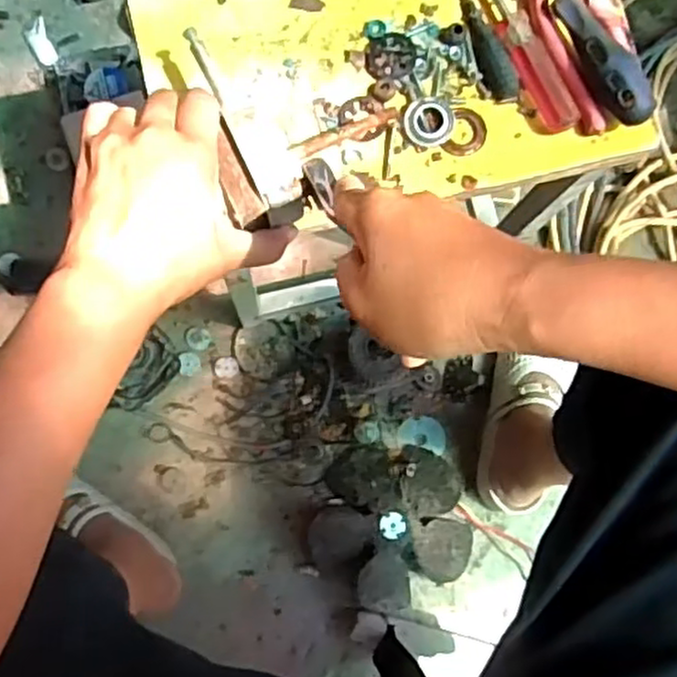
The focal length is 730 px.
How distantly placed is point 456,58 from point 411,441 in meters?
0.505

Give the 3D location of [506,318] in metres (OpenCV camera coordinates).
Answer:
(0.064, -0.007, 0.282)

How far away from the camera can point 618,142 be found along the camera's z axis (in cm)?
49.7

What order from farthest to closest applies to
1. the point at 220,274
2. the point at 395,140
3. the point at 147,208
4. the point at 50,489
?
1. the point at 395,140
2. the point at 220,274
3. the point at 147,208
4. the point at 50,489

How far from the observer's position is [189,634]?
2.768ft

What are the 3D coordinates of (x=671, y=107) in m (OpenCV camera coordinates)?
(0.434, -0.301, 0.976)

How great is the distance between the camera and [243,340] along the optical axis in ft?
2.952

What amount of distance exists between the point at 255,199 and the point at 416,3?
0.209 meters

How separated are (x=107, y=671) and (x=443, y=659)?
0.469 metres

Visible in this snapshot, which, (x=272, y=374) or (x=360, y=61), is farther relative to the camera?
(x=272, y=374)

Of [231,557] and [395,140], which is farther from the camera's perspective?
[231,557]

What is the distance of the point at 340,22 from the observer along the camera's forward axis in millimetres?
504

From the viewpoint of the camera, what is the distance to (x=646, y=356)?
266mm

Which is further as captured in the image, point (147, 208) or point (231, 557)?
point (231, 557)

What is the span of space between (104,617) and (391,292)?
1.127 feet

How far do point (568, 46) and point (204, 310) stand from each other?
0.539m

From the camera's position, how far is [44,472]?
1.019 ft

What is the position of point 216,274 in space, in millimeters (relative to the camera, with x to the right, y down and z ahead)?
(-68, -35, 402)

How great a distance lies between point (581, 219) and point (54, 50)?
27.82 inches

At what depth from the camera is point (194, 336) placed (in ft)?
2.937

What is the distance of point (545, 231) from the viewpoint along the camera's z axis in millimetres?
945

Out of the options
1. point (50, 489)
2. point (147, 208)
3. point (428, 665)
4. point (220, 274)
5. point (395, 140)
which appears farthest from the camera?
point (428, 665)

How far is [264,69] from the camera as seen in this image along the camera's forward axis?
49.7cm
